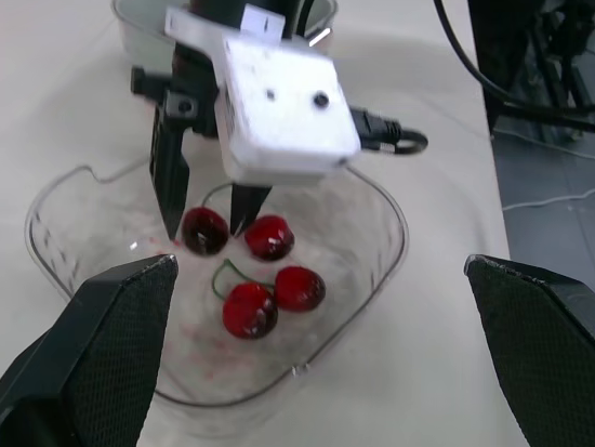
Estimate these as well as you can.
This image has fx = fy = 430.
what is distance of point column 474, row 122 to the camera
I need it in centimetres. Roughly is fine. about 42 centimetres
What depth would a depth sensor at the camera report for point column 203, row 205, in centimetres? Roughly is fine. about 30 centimetres
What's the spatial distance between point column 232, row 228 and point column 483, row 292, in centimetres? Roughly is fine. about 19 centimetres
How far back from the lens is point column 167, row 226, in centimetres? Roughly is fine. about 25 centimetres
